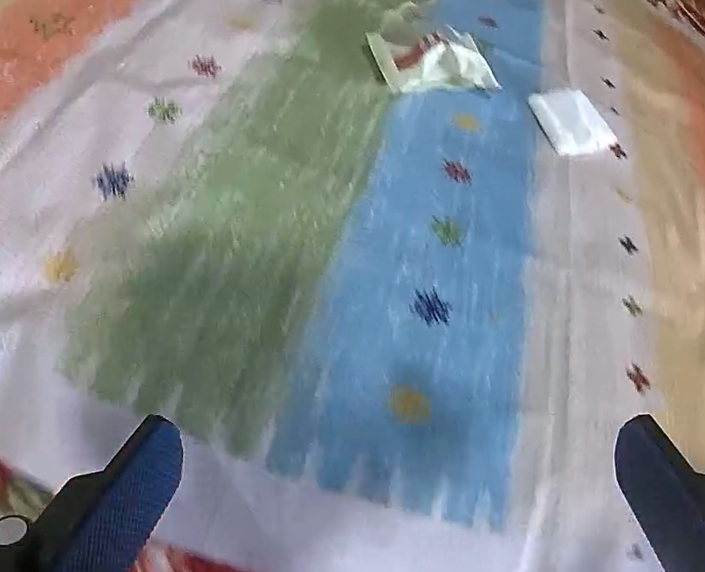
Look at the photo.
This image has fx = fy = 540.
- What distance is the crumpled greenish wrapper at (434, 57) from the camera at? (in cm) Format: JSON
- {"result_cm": 35.6}
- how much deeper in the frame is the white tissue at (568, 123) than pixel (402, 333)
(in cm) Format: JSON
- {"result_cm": 13.5}
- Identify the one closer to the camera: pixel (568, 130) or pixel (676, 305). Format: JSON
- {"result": "pixel (676, 305)"}
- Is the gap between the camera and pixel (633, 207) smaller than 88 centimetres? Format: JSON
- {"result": true}
